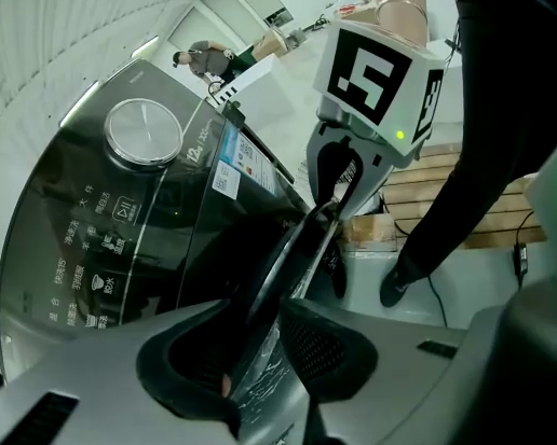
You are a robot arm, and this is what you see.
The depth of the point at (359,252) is 76 cm.
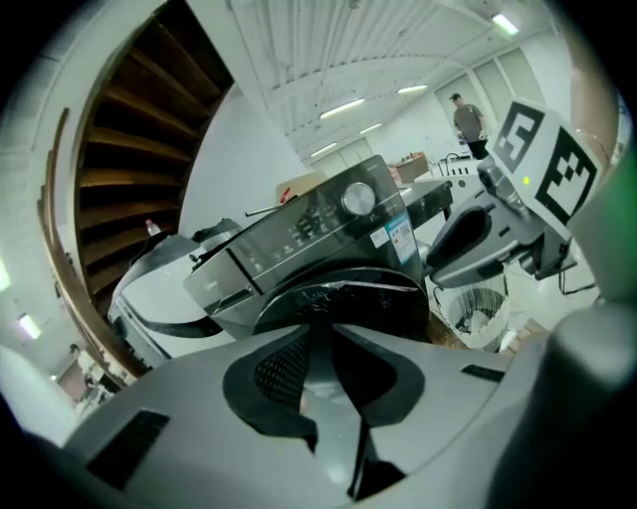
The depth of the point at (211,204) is 153 cm.
